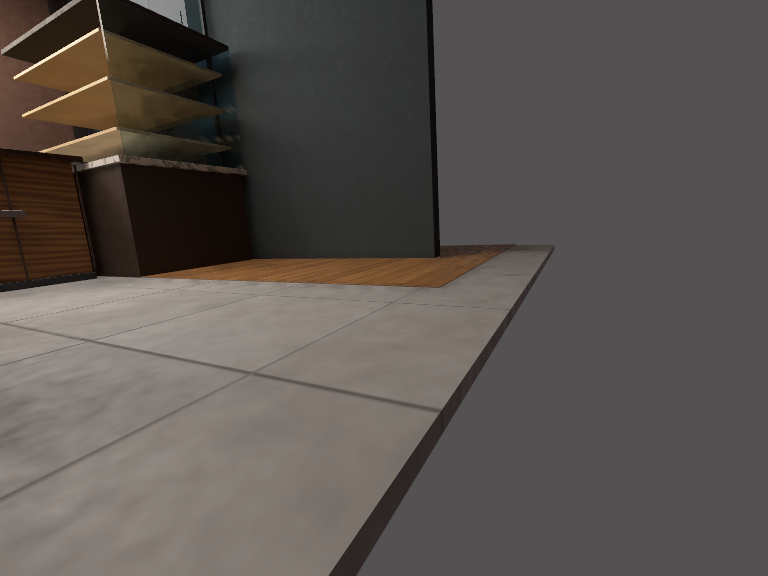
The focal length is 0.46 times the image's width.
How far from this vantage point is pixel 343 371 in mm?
895

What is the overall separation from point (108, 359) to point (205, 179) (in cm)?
302.3

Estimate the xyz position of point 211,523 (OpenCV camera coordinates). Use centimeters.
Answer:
(-21.6, 29.4, 45.4)

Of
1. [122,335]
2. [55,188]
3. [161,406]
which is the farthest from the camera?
[55,188]

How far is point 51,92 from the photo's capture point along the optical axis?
16.142ft

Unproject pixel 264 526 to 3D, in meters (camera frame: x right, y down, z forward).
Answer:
(-0.146, 0.292, 0.445)

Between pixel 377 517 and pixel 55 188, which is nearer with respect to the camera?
pixel 377 517

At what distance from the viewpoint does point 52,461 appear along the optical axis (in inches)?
23.67

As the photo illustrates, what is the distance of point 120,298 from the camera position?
2.146 m

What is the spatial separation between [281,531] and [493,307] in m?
1.151

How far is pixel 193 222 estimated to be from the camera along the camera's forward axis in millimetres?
3541

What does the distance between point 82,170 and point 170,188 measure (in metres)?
0.719

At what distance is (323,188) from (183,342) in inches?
106.12

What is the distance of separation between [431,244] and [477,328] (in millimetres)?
2112

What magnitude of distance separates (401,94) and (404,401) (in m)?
3.014

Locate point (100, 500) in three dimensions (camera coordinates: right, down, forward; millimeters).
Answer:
(-395, 296, 505)

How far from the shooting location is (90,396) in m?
0.840

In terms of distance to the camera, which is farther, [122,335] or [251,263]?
[251,263]

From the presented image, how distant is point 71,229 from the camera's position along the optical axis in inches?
123.50

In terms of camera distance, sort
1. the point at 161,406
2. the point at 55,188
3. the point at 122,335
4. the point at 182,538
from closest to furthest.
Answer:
the point at 182,538 → the point at 161,406 → the point at 122,335 → the point at 55,188

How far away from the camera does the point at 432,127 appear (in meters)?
3.068

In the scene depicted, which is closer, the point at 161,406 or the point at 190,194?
the point at 161,406

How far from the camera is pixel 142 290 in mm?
2405
